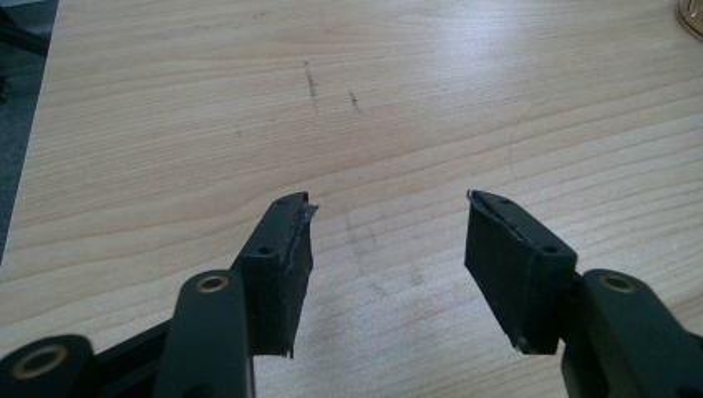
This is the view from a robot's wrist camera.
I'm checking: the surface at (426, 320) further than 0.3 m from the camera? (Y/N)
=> N
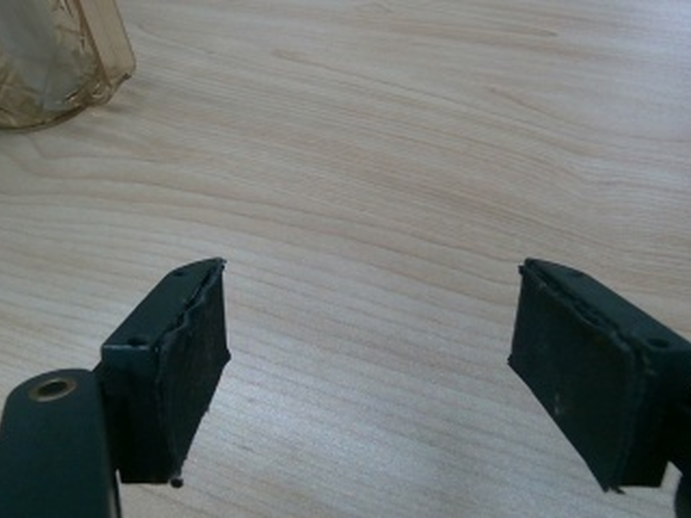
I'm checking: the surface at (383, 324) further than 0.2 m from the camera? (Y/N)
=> N
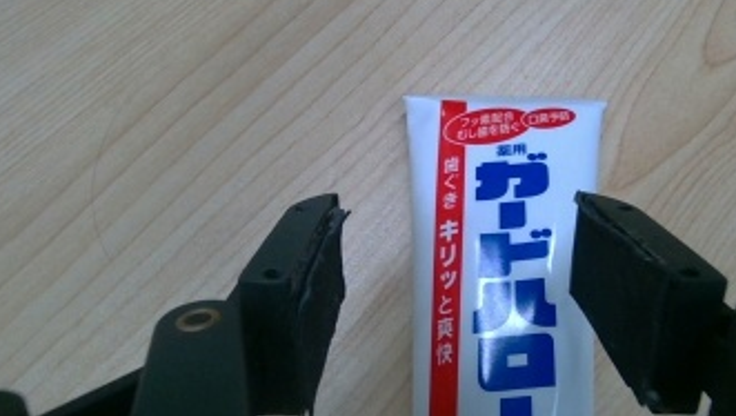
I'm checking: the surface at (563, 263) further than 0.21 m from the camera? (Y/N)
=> N
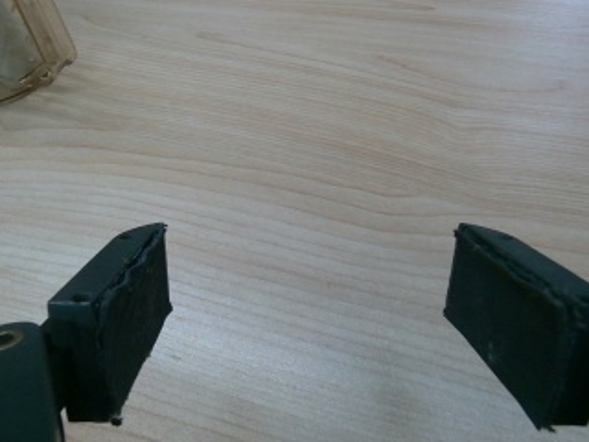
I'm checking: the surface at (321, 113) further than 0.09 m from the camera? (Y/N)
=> Y
